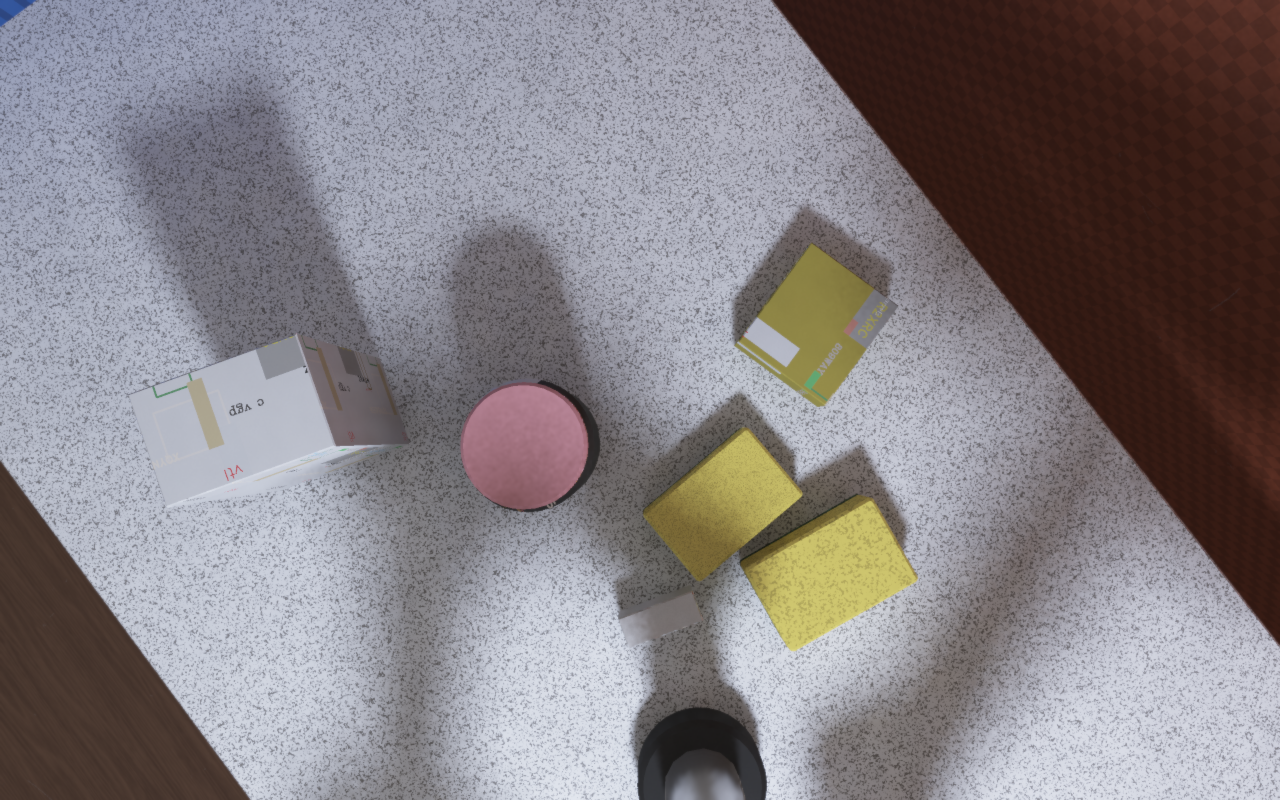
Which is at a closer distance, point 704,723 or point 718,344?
point 704,723

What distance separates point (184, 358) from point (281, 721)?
266 mm

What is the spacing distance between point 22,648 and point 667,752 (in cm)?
137.2

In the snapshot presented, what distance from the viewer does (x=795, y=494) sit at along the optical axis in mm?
617

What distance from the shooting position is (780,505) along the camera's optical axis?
61.7 centimetres

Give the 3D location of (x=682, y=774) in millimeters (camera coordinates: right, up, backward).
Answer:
(27, -236, -572)

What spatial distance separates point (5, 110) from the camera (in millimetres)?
656

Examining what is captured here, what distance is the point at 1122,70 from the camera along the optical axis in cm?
64.1

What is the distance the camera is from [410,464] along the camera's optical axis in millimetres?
646

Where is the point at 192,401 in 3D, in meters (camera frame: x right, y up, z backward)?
(-0.241, -0.001, -0.489)

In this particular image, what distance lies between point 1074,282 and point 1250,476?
23.8 centimetres

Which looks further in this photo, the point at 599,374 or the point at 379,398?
the point at 599,374

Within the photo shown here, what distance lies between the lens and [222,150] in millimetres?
655

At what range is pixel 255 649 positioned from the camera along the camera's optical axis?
0.641m

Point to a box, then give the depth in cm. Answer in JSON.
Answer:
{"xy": [266, 420], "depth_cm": 48.8}

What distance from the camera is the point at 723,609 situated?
642 millimetres

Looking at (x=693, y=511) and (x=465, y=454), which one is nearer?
(x=465, y=454)

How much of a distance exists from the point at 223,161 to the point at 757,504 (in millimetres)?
452
